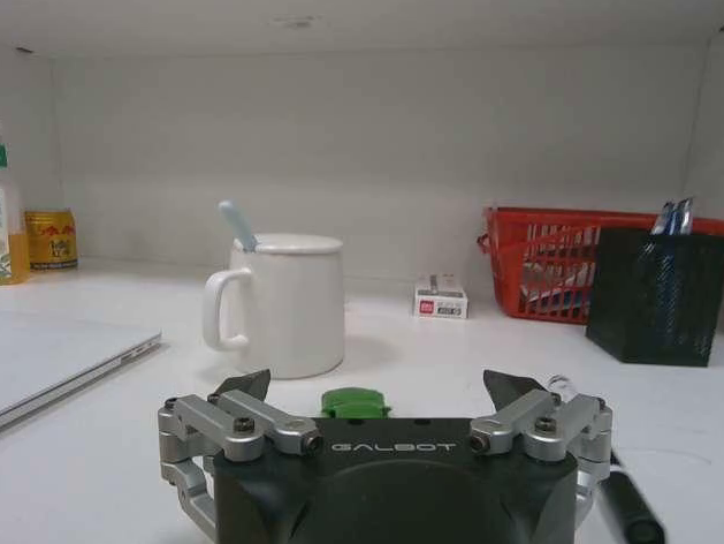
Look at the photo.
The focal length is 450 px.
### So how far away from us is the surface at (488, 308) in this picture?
Maybe 54 centimetres.

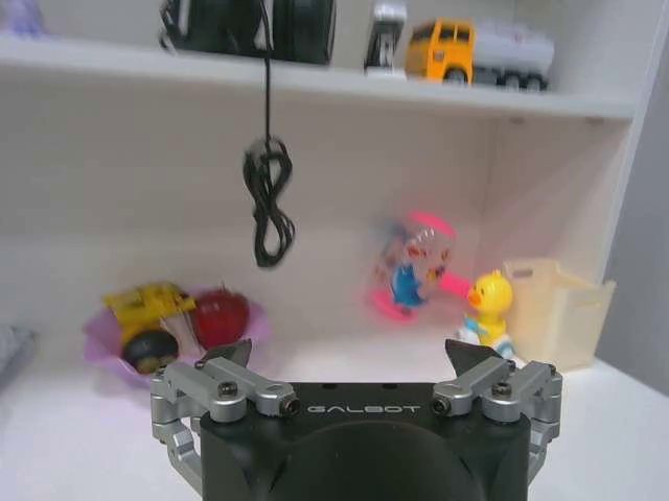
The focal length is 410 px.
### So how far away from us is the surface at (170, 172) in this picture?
Maybe 56 centimetres.

